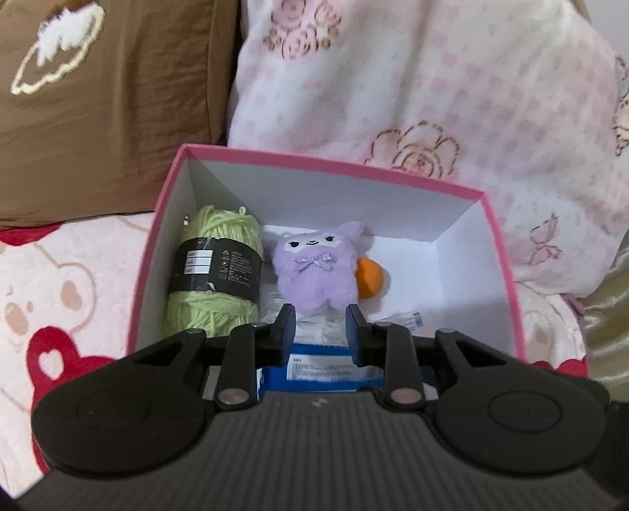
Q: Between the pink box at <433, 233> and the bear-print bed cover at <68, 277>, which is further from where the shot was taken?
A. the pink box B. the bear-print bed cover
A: A
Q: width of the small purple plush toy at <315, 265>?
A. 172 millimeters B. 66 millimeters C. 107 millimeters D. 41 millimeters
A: B
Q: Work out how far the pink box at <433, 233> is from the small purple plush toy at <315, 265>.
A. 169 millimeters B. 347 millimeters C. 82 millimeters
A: A
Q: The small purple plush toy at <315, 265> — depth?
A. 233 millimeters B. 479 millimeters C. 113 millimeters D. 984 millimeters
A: A
